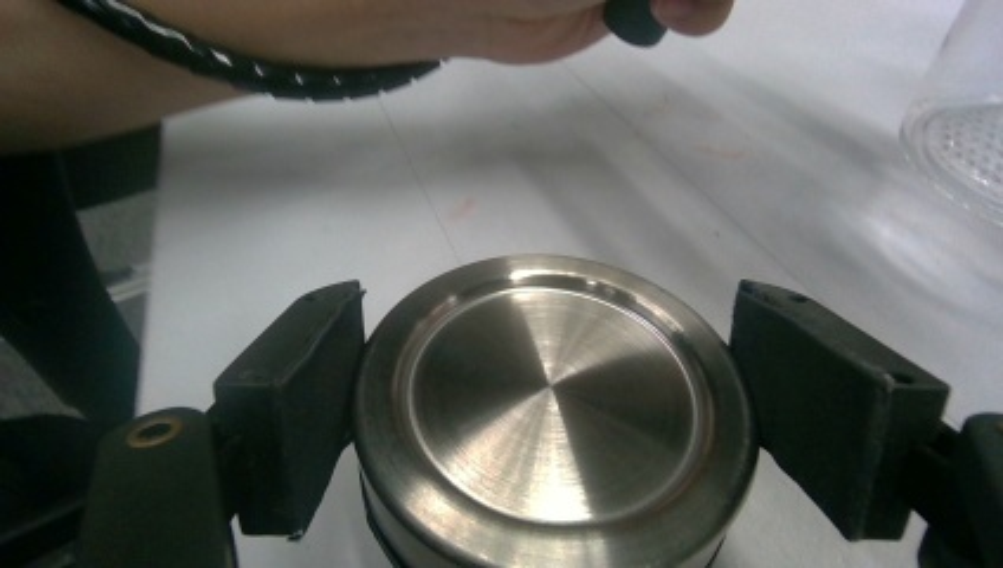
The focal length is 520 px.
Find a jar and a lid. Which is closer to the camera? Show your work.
Jar: pixel (966, 131), depth ≈ 19.3 cm
Lid: pixel (554, 396), depth ≈ 8.3 cm
Comparison: 8.3 < 19.3
Closer: lid
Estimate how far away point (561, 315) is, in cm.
9.5
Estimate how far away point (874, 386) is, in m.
0.065
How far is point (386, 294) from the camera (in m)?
0.173
